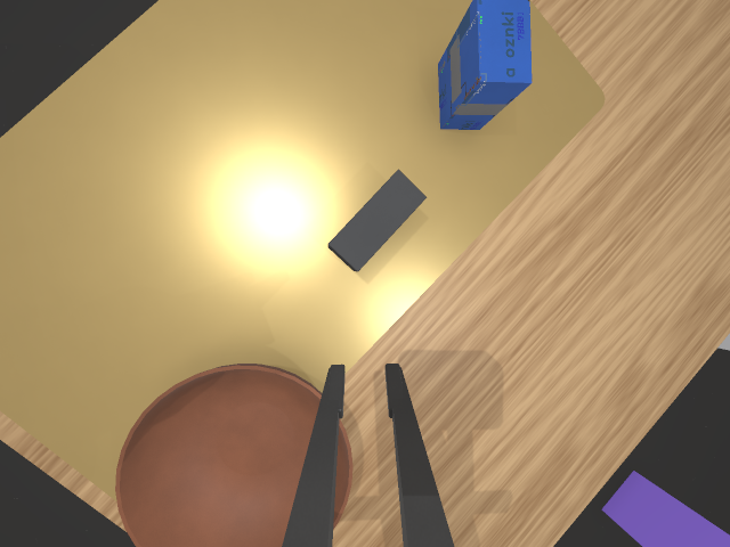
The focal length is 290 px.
* **the surface at (366, 489) depth (from camera) (centimetres):** 30.5
* **the bowl seen at (222, 459)–the block seen at (376, 221) distance (centimetres):** 26.9
* **Distance (the box seen at (485, 63), the surface at (535, 521)) (centimetres):** 46.5
